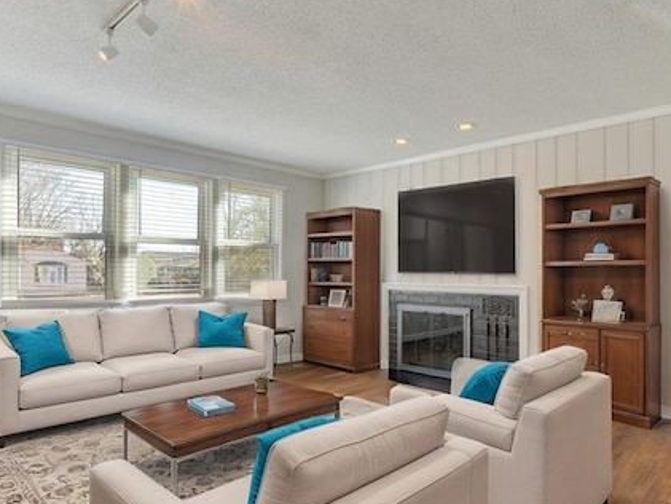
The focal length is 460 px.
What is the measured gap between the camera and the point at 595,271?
406 centimetres

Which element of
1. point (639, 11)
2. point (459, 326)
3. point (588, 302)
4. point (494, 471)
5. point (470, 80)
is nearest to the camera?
point (494, 471)

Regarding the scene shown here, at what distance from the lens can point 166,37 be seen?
2.89 meters

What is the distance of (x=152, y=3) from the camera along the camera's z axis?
8.32 ft

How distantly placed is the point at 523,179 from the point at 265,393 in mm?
3196

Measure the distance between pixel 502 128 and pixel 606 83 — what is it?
119 centimetres

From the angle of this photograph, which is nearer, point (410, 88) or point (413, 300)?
point (410, 88)

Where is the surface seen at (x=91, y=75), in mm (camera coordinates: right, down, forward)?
(-1687, -1229, 3504)

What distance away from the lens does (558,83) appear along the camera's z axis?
10.6ft

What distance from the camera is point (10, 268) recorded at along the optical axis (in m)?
4.31

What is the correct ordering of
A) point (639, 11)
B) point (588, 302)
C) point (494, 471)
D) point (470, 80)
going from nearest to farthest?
point (494, 471) < point (639, 11) < point (470, 80) < point (588, 302)

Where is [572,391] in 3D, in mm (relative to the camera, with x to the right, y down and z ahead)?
(1083, 636, 1990)

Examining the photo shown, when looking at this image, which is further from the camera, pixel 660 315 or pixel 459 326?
pixel 459 326

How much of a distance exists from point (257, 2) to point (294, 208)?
4.01 meters

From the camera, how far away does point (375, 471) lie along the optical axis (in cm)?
121

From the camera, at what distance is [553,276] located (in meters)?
4.17

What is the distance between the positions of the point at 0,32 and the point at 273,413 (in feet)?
8.94

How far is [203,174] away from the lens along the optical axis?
553 cm

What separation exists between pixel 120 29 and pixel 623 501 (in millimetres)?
3798

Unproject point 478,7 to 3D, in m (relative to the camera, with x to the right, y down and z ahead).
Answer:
(0.74, -1.24, 2.34)

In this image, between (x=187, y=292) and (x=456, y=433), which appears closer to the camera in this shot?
(x=456, y=433)

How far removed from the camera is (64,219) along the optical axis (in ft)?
15.1

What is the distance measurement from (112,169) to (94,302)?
4.32ft
